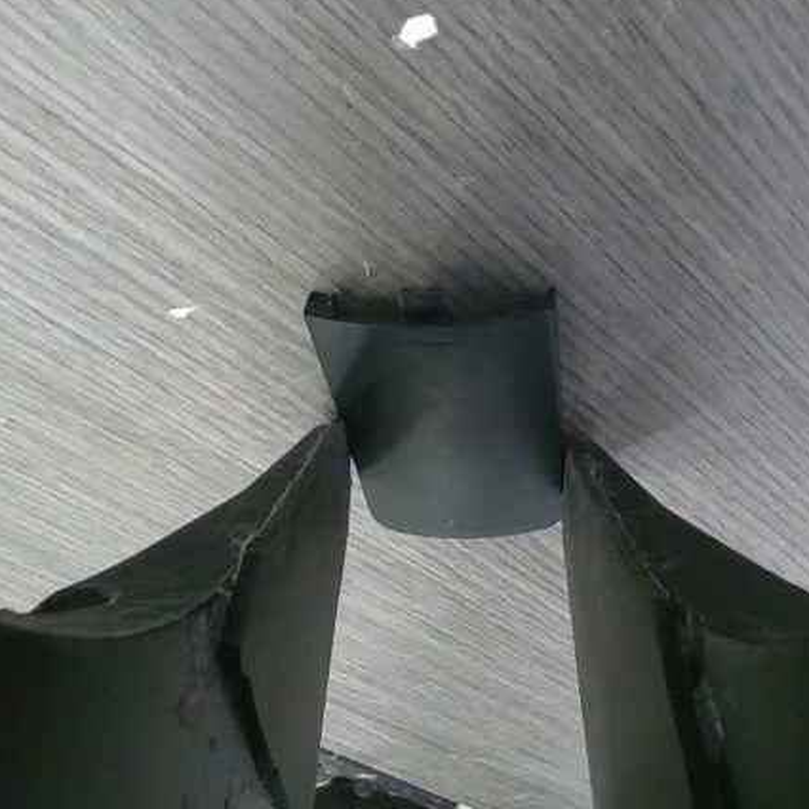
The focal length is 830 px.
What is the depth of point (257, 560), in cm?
8.5
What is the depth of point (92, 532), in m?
0.181
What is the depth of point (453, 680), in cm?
22.1
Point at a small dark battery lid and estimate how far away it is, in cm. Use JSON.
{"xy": [442, 379], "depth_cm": 12.8}
